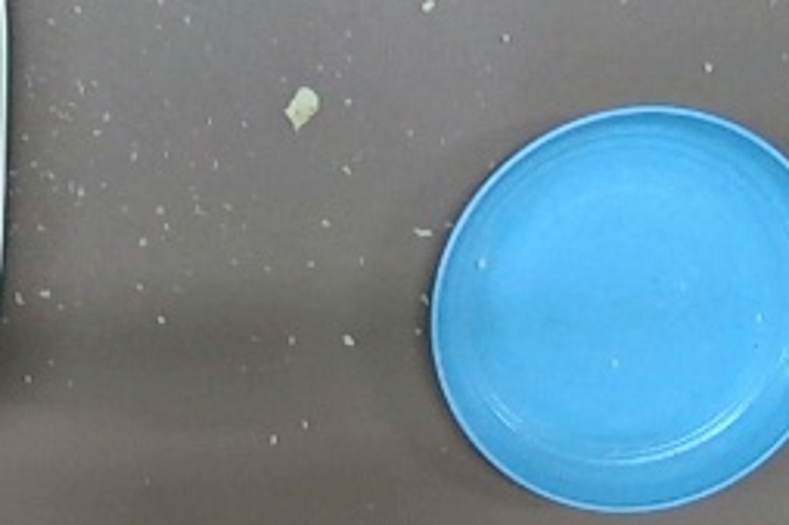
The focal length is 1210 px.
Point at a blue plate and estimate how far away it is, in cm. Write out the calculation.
Location: (638, 284)
Edge pixels: (638, 107), (638, 511)
Span in pixels = 511 − 107 = 404 px
Actual span ≈ 19.8 cm
Depth = focal length × actual span ÷ span in pixels = 1210 × 19.8 ÷ 404 = 59.3 cm
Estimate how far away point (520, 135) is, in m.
0.57
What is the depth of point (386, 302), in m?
0.59
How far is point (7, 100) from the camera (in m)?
0.57
